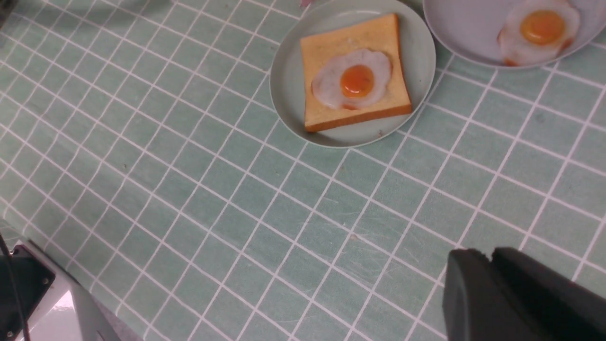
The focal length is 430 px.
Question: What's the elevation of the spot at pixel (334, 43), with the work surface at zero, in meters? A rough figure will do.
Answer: about 0.02 m

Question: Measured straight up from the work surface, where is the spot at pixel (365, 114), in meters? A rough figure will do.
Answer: about 0.02 m

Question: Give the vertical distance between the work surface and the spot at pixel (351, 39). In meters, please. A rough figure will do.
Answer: about 0.02 m

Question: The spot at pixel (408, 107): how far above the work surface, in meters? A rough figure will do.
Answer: about 0.02 m

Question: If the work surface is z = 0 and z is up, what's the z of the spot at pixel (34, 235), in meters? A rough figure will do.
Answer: about 0.00 m

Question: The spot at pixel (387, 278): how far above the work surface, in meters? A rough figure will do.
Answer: about 0.00 m

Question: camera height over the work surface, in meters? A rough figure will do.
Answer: about 0.44 m

